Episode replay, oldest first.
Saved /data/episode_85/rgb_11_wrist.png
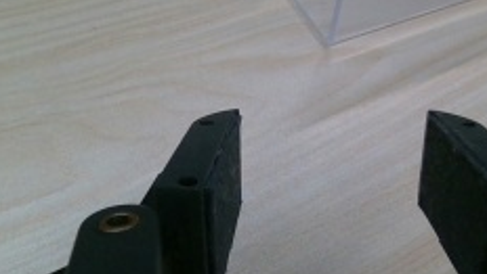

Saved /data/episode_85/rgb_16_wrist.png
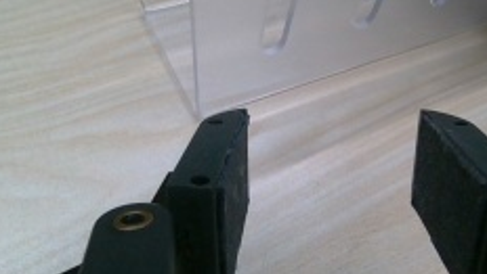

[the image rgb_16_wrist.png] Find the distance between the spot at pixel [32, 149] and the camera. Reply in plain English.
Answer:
Roughly 17cm.
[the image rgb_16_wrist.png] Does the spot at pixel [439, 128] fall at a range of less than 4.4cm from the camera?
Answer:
Nope.
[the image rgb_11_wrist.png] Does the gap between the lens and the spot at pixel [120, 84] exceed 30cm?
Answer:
Nope.
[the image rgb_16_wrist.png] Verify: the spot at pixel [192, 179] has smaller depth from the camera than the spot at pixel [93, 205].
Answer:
Yep.
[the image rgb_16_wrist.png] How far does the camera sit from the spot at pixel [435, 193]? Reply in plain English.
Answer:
I'd say 10cm.
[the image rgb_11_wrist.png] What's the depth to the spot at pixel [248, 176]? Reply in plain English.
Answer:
I'd say 16cm.
